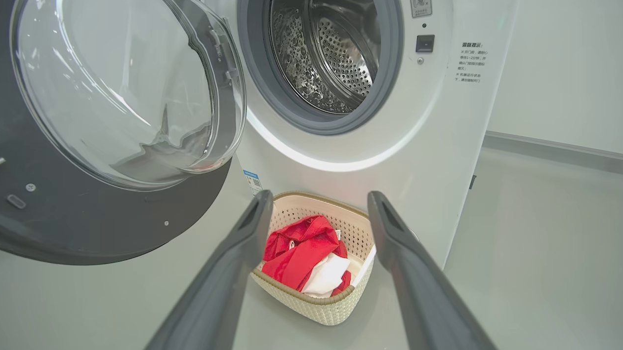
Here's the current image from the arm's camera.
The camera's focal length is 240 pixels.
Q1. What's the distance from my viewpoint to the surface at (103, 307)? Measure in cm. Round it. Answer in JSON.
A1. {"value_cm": 56}

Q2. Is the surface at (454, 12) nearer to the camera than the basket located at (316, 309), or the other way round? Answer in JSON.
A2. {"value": "surface at (454, 12)"}

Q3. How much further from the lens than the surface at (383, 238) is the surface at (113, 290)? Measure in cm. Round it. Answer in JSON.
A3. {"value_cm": 51}

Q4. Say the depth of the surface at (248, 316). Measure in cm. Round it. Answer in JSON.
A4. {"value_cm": 51}

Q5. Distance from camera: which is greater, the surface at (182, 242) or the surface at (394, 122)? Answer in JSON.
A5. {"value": "surface at (182, 242)"}

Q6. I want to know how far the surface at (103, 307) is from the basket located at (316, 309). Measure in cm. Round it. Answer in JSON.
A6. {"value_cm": 56}

